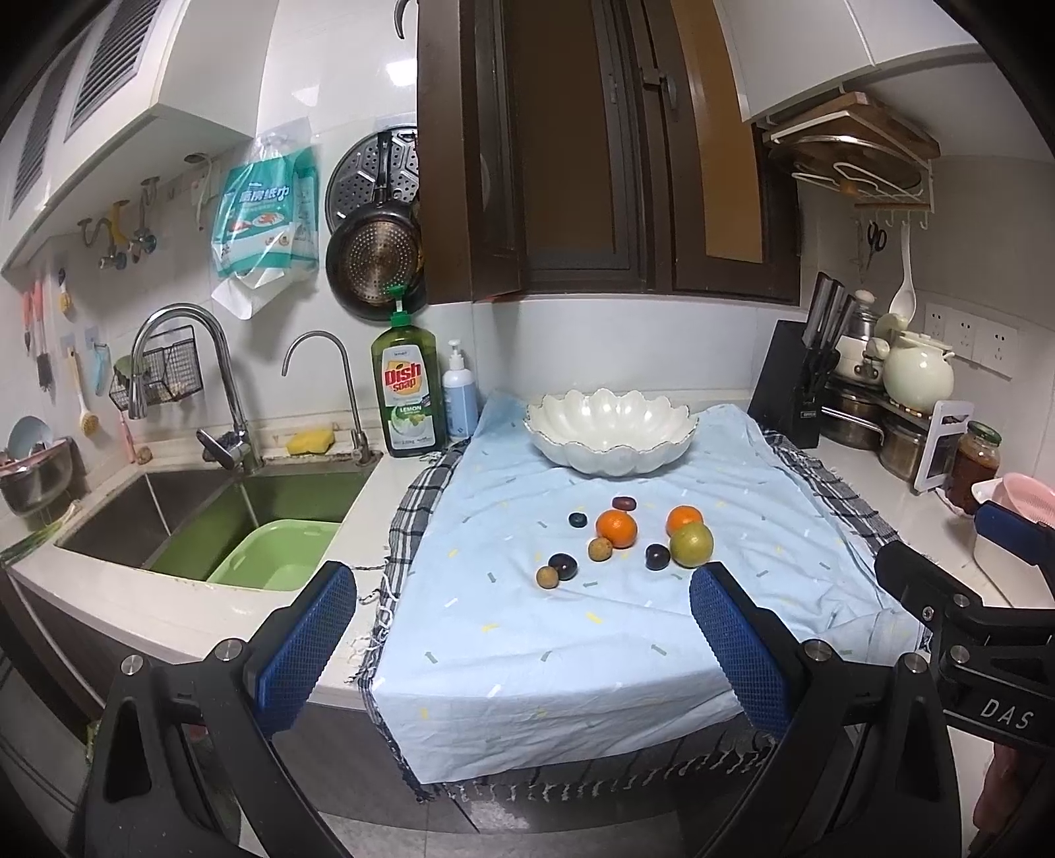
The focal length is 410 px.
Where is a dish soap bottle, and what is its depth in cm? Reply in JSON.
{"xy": [404, 356], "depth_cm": 63.6}
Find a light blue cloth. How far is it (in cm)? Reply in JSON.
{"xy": [500, 671], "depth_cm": 29.6}
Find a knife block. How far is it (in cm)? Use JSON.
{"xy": [785, 403], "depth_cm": 64.8}
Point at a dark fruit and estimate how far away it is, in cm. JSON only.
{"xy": [657, 558], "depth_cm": 40.1}
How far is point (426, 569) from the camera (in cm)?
41.9
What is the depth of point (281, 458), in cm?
75.7
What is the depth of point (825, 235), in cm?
64.4
